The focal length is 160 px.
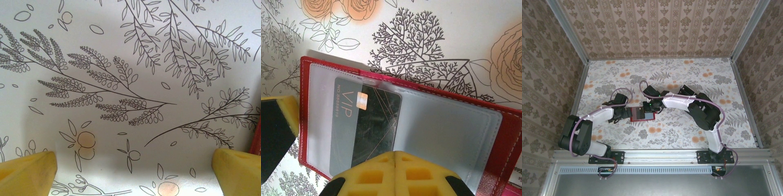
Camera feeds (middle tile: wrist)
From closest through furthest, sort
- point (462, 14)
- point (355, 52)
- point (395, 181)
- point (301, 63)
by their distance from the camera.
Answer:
point (395, 181) → point (462, 14) → point (355, 52) → point (301, 63)

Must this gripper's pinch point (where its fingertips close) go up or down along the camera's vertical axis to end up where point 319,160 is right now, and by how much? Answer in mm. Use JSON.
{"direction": "down", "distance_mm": 24}

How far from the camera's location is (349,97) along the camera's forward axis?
0.395ft

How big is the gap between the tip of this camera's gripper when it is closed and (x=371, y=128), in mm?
31

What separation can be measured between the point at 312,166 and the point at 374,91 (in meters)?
0.11

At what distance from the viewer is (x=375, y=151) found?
118mm

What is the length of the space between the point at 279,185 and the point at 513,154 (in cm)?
24.6

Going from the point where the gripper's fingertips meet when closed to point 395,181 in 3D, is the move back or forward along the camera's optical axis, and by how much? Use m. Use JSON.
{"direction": "back", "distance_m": 0.033}

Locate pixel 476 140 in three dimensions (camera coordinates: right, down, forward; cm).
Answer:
(4.6, 2.3, 8.7)

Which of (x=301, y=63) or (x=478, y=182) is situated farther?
(x=301, y=63)

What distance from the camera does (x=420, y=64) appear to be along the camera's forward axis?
0.10 meters

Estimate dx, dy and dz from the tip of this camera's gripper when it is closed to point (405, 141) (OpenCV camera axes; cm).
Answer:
(0.8, -0.7, 1.2)

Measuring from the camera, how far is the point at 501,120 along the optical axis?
8.0 cm

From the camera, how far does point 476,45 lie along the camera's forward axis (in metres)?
0.08

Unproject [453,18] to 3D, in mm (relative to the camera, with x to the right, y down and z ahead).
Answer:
(32, -42, 84)

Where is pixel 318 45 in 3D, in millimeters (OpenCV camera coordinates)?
(-61, -42, 129)

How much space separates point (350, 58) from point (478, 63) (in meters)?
0.08

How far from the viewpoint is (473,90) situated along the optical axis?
86mm

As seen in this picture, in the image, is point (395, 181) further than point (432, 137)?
No

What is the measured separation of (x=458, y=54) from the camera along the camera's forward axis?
0.282 ft

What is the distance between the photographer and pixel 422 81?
9.7 centimetres

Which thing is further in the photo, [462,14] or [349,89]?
[349,89]

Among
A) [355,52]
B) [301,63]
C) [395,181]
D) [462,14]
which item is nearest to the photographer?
[395,181]

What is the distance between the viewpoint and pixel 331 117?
132 mm

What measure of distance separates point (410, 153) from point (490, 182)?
0.154ft

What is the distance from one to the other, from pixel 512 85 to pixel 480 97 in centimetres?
1.5

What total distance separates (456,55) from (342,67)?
79mm
